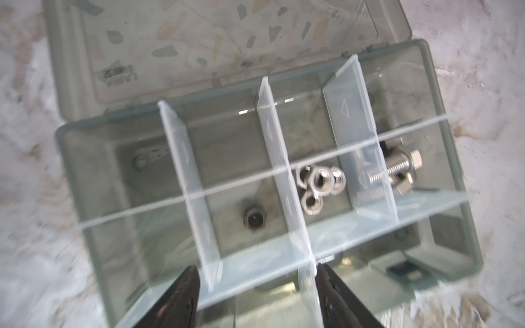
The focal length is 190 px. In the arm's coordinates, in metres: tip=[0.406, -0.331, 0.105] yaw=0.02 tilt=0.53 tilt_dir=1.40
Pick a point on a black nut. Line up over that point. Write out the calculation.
Black nut: pixel (254, 213)
Where the gripper would land: (247, 232)
Error right in the picture: about 0.006 m
Error up in the picture: about 0.018 m
Picture right, in the arm's axes = (cos(yaw), sin(yaw)) = (cos(0.02), sin(0.02)) = (1.000, 0.020)
Picture up, in the arm's axes = (-sin(yaw), cos(yaw)) = (-0.020, 1.000)
Move = error right * picture right + error up * picture up = 0.006 * (1.000, 0.020) + 0.018 * (-0.020, 1.000) = (0.006, 0.018) m
Goal = tip + move = (0.406, -0.331) + (0.006, 0.018) = (0.412, -0.313) m
Length of the move = sqrt(0.006^2 + 0.018^2) = 0.019 m
Lined up before the move (within 0.02 m)? 0.019 < 0.02, so yes
